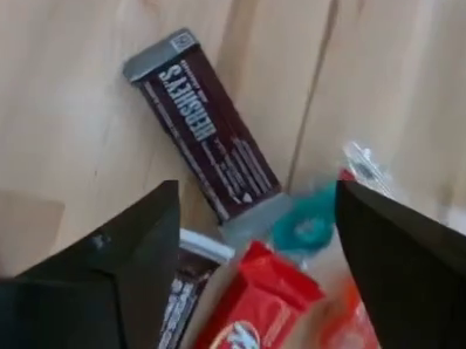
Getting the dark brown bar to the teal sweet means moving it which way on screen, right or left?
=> right
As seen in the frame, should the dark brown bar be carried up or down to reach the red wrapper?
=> down
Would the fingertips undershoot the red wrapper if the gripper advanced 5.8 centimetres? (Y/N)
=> N
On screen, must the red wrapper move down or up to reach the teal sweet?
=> up
